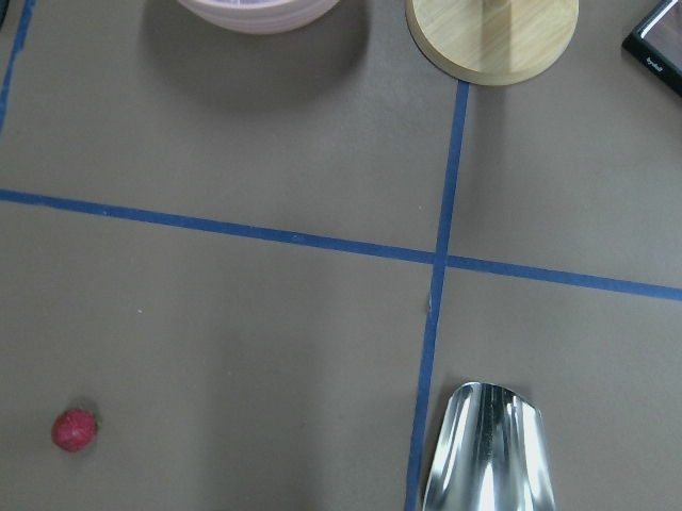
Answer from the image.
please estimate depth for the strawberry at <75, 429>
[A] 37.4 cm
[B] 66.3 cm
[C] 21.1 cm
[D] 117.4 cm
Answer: [A]
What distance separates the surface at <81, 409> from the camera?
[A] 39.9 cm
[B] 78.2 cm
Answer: [A]
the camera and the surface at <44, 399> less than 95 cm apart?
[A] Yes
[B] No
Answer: [A]
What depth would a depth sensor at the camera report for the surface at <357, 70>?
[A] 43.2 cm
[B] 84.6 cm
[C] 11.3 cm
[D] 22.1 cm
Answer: [A]
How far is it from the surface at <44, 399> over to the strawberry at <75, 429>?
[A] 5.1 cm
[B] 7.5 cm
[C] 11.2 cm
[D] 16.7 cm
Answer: [A]
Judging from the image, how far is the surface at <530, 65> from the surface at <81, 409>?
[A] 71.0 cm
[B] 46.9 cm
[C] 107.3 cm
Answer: [B]
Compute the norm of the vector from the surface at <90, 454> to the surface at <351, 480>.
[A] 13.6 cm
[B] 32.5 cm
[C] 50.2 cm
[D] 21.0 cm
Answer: [D]
